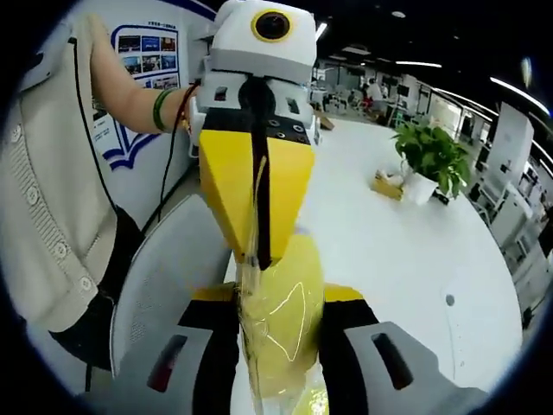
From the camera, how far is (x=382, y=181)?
0.604 metres

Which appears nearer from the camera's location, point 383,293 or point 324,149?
point 383,293

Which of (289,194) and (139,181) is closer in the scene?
(289,194)

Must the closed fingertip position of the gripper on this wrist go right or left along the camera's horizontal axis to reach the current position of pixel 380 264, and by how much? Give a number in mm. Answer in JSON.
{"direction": "right", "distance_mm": 257}

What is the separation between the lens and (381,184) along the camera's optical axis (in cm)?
61.3

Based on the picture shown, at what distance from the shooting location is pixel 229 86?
0.096 meters

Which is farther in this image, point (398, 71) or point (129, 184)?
point (398, 71)

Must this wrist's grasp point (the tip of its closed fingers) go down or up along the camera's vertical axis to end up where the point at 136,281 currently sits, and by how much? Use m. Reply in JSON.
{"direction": "down", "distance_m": 0.075}

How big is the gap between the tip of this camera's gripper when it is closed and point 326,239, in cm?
36.9

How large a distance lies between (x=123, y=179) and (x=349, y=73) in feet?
20.800

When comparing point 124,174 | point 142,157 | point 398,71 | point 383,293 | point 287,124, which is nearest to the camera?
point 287,124

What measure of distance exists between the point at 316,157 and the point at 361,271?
1.995ft

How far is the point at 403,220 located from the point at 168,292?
0.698 metres

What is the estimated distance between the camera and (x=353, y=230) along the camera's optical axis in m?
0.497

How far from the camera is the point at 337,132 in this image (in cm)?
121.1

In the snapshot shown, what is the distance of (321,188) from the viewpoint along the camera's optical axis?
659 mm

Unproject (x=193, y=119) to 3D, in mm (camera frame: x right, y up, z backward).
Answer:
(-44, 45, -81)

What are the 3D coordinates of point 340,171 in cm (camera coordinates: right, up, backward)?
(27.7, 14.4, -75.8)

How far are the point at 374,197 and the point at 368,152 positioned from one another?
470 mm

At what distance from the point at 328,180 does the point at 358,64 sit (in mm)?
6009

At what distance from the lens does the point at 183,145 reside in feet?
6.538

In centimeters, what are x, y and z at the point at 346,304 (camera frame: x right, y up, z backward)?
(3.4, -4.9, -7.5)

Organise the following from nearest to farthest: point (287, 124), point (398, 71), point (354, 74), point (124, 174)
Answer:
point (287, 124) → point (124, 174) → point (398, 71) → point (354, 74)

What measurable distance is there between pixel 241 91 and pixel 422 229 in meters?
0.673

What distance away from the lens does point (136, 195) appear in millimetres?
1273

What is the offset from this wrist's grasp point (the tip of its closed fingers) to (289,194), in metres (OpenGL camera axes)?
(-0.007, 0.059, 0.058)

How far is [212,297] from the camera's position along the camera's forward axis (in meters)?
0.080
